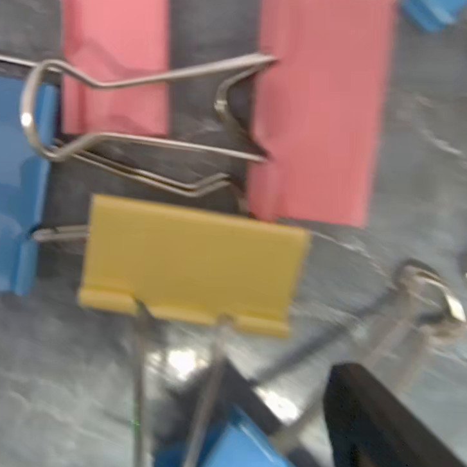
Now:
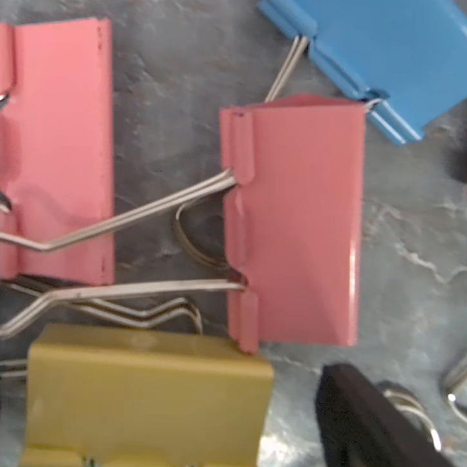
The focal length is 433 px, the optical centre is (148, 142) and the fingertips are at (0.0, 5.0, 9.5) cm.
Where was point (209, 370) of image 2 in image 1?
[249, 228]
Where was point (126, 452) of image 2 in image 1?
[172, 297]
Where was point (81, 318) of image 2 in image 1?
[135, 187]
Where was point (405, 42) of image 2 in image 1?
out of view
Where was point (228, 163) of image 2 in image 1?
[265, 44]
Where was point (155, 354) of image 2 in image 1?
[203, 211]
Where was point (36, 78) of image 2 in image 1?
out of view
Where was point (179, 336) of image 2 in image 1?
[222, 206]
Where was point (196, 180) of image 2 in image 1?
[236, 56]
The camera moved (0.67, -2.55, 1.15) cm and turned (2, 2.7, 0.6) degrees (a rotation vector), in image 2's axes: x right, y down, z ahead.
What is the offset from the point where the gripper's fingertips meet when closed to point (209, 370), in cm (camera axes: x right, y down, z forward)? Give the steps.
In image 1: (249, 228)
Lens distortion: small
Corrected for the turn = (249, 228) rotated by (-2, -2.7, -0.6) degrees = (229, 242)
Shift in y = 242 - 370 = -128 px
Pixels from centre = 242 - 142 = 100 px
Depth = (focal length * move down - pixels from centre * move ahead) / shift = (433 * (-2.55) - 100 * 1.15) / (-128) = (-1104.15 - 115) / (-128) = -1219.15 / (-128) = 9.5 cm
Right of the camera ≈ 1.3 cm
Down from the camera ≈ 4.7 cm
Offset = (right, down, depth) - fingertips = (1.3, 4.7, 9.5) - (0.0, 5.0, 9.5) = (1.3, -0.3, 0.0) cm
Would closing now pinch that exact spot? yes
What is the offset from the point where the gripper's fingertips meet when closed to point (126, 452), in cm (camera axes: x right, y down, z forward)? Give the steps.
In image 1: (172, 297)
Lens distortion: small
Corrected for the turn = (172, 297) rotated by (-2, -2.7, -0.6) degrees = (153, 314)
Shift in y = 314 - 452 = -138 px
Pixels from centre = 314 - 142 = 172 px
Depth = (focal length * move down - pixels from centre * move ahead) / shift = (433 * (-2.55) - 172 * 1.15) / (-138) = (-1104.15 - 197.8) / (-138) = -1301.95 / (-138) = 9.4 cm
Right of the camera ≈ -0.5 cm
Down from the camera ≈ 6.3 cm
Offset = (right, down, depth) - fingertips = (-0.5, 6.3, 9.4) - (0.0, 5.0, 9.5) = (-0.5, 1.3, -0.1) cm
Would closing now pinch that exact spot? maybe
